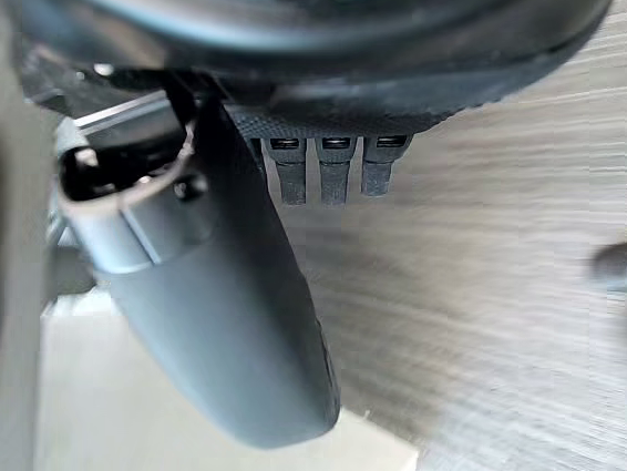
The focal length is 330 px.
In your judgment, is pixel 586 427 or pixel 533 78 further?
pixel 586 427

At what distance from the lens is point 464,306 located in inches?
24.30

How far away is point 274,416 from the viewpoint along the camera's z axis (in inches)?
2.73

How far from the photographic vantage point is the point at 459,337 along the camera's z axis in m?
0.621

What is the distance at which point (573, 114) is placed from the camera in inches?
20.77

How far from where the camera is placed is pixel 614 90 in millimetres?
497

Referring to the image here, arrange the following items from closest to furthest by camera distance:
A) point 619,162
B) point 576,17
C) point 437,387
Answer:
point 576,17
point 619,162
point 437,387

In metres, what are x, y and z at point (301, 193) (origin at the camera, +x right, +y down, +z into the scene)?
(-0.006, -0.022, 0.170)

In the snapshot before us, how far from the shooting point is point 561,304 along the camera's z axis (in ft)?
1.750

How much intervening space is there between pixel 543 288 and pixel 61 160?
65.3cm

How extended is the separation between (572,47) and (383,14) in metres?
0.032

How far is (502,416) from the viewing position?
1.894 feet

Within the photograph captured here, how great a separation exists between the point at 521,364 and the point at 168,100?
2.214 feet

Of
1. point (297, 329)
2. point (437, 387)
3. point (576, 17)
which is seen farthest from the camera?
point (437, 387)

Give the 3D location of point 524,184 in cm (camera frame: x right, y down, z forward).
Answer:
(35.5, -8.6, 56.5)

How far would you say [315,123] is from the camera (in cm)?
7.6

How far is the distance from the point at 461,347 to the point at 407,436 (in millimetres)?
218

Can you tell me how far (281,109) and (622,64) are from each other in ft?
2.220

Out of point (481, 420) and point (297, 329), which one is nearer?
point (297, 329)

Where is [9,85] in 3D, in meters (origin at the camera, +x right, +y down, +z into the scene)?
(-0.217, -0.107, 0.232)

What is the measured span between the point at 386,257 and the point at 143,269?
68.6 cm

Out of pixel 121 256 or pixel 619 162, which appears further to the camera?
pixel 619 162

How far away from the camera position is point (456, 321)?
625mm
